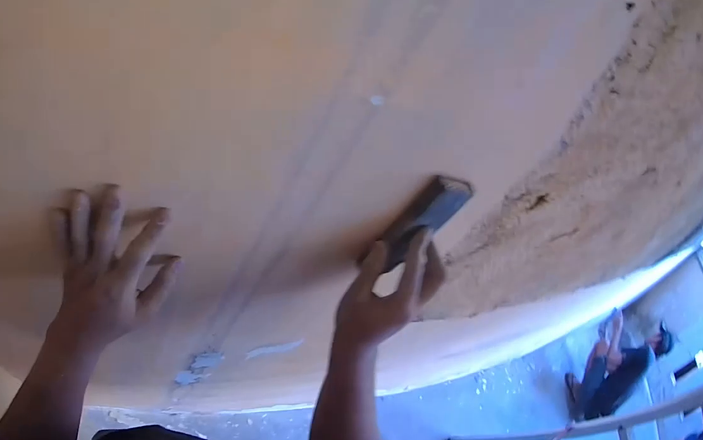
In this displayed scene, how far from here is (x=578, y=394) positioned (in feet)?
8.239

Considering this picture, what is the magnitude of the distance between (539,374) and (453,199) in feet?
8.865

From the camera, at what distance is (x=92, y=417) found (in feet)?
3.633

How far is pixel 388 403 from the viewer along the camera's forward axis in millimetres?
1800

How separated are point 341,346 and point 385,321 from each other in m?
0.061

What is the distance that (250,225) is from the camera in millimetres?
308

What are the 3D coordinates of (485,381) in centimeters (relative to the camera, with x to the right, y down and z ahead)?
(86.1, 100.9, 217.2)

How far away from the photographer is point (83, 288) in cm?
25.9

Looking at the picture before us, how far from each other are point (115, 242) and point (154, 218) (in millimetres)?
38

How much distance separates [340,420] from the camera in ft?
1.351

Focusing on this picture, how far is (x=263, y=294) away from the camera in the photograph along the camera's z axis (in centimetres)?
42.9

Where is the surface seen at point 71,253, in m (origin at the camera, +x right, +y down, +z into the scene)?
(-0.219, 0.036, 0.252)

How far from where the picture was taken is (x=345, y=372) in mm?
397

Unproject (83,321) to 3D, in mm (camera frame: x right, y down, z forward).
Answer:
(-215, 95, 262)

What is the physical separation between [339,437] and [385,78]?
1.299 ft

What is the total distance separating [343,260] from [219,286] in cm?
13.2

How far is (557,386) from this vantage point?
7.928 ft
